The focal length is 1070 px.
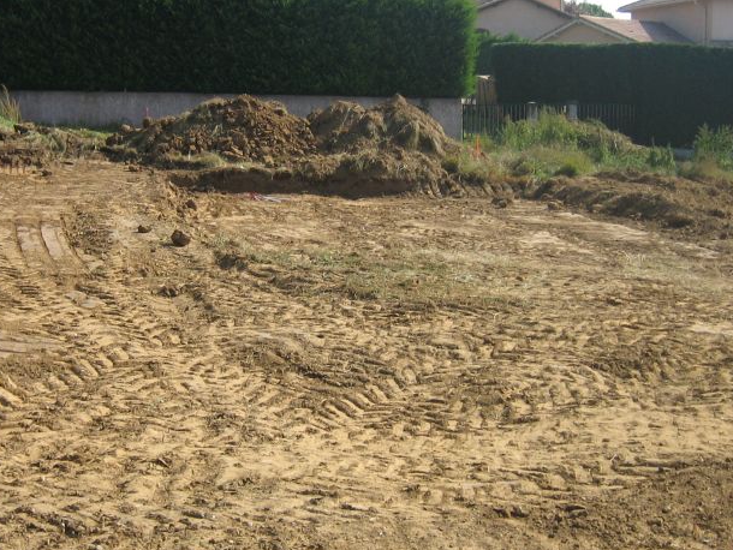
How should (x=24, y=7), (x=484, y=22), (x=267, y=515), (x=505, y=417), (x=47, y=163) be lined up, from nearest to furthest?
(x=267, y=515), (x=505, y=417), (x=47, y=163), (x=24, y=7), (x=484, y=22)

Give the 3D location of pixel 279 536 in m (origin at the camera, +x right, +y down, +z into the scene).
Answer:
(-0.41, 1.23, 5.05)

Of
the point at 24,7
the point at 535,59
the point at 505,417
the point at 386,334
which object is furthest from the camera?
the point at 535,59

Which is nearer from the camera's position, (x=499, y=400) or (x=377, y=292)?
(x=499, y=400)

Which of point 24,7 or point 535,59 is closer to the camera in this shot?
point 24,7

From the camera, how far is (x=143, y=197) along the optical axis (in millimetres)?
14753

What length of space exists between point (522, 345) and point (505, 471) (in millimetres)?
2703

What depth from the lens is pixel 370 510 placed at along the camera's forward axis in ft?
17.9

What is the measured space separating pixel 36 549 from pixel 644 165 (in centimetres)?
1990

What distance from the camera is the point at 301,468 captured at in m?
6.02

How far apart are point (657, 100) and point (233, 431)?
84.9 ft

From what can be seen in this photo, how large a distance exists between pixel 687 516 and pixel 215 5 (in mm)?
21158

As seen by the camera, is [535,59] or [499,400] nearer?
[499,400]

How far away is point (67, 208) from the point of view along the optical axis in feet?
44.6

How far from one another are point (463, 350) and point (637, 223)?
7871 mm

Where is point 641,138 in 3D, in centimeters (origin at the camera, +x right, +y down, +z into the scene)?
(760, -380, 3014)

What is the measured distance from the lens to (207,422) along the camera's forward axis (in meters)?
6.67

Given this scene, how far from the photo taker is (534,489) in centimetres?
586

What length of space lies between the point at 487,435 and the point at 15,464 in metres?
2.87

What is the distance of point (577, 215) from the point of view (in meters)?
16.4

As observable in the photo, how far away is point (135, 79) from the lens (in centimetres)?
2452

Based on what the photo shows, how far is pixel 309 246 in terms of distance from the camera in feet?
41.0

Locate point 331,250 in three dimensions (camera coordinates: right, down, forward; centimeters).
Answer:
(-41, -29, 1231)
